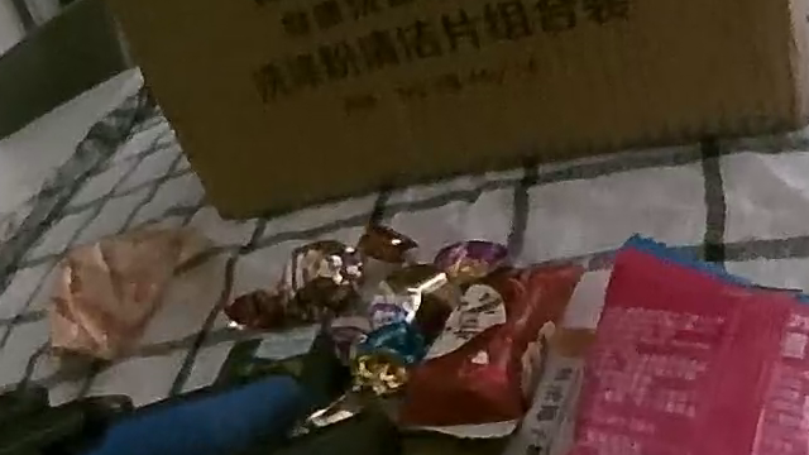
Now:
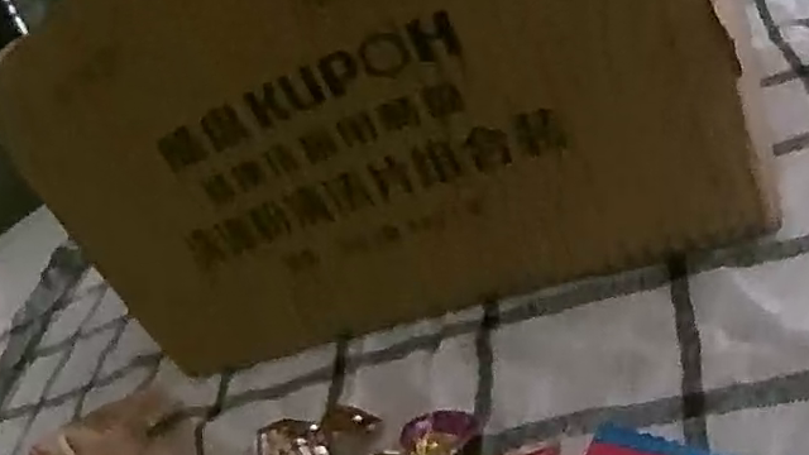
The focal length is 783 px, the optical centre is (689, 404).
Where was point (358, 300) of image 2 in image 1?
[406, 150]
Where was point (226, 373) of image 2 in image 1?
[264, 217]
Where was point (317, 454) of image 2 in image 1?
[350, 272]
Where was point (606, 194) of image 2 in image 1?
[655, 68]
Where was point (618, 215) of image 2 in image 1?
[664, 91]
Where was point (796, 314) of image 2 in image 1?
out of view
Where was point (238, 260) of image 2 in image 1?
[299, 99]
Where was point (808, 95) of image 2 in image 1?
out of view
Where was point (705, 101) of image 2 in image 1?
out of view
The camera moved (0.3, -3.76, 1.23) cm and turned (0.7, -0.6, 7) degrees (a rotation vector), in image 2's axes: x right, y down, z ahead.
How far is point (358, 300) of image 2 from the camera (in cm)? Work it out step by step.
Match in image 1: (406, 150)
Lens distortion: too large to triangulate
Depth ≈ 22.9 cm
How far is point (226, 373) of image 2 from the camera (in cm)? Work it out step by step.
Match in image 1: (264, 217)
Lens distortion: too large to triangulate
Depth ≈ 25.6 cm
